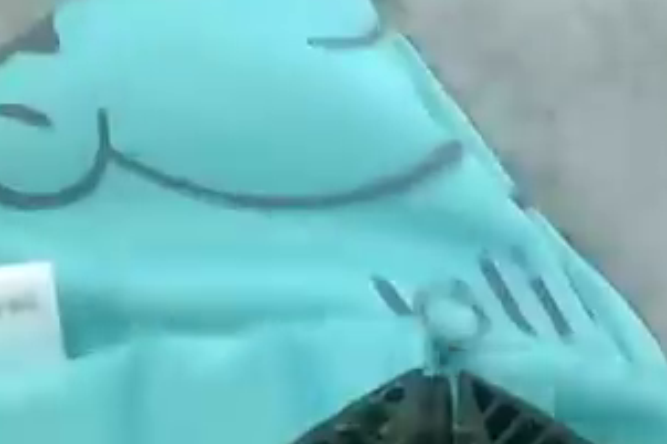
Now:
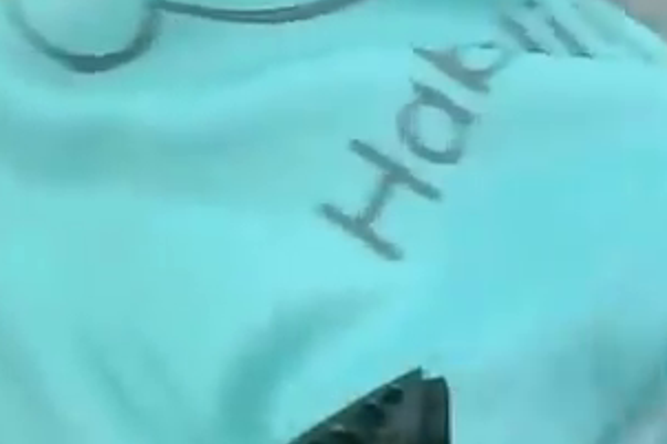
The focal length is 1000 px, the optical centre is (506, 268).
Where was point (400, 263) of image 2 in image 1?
out of view
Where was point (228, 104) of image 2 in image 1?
[170, 281]
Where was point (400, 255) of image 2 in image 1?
out of view
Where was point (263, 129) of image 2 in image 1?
[203, 318]
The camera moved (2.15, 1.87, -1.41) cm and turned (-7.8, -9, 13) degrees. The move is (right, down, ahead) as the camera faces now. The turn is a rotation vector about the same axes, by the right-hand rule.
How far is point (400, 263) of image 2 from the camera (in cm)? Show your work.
Same point in image 1: out of view, so can't triangulate
Depth by eye ~ 17.8 cm
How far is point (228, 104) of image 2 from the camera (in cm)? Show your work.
Same point in image 1: (170, 281)
Lens distortion: small
With the camera's turn undone = (170, 281) rotated by (7.8, 9, -13) degrees = (332, 203)
Shift in x = 332 - 228 = 104 px
Pixels from centre = 332 - 506 = -174 px
Depth = (focal length * move right - pixels from centre * move ahead) / shift = (1000 * 2.15 - (-174) * (-1.41)) / 104 = (2150 - 245.34) / 104 = 1904.66 / 104 = 18.3 cm
